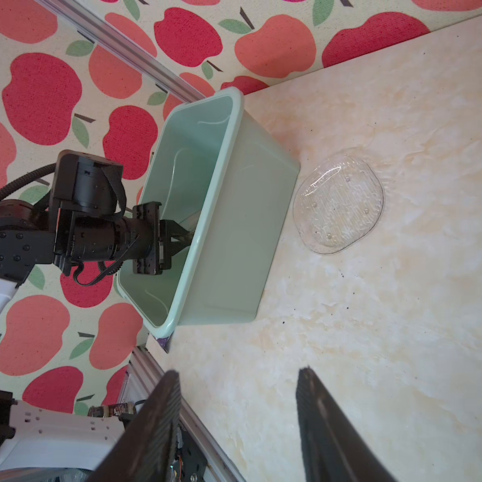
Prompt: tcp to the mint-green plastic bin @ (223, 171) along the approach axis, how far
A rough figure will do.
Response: 0.30m along the approach axis.

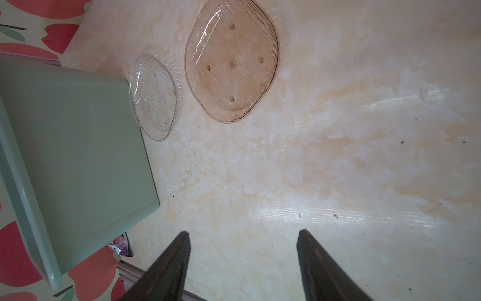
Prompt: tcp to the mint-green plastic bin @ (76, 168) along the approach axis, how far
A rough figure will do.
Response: 0.18m along the approach axis.

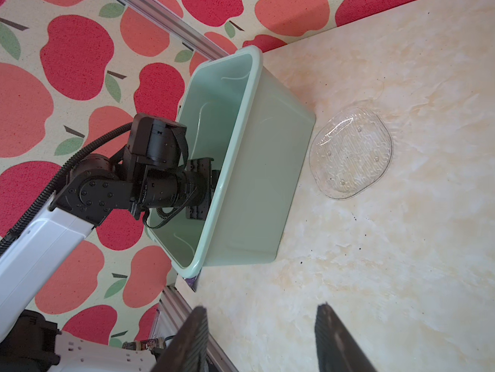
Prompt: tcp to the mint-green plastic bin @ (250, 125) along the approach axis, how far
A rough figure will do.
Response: 0.32m along the approach axis.

